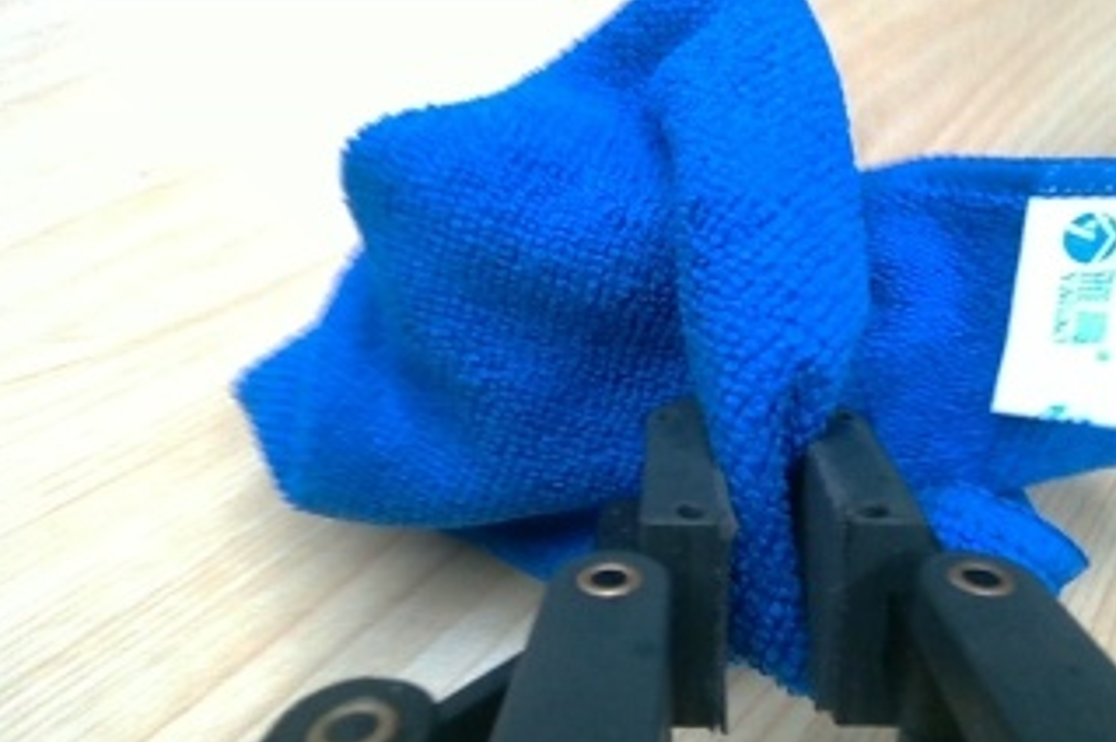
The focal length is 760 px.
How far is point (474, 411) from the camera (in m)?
0.112
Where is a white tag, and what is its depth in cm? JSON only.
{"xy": [1079, 372], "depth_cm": 11.2}
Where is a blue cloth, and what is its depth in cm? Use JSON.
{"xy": [638, 250], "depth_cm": 9.5}
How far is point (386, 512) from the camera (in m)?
0.128
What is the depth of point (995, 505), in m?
0.115
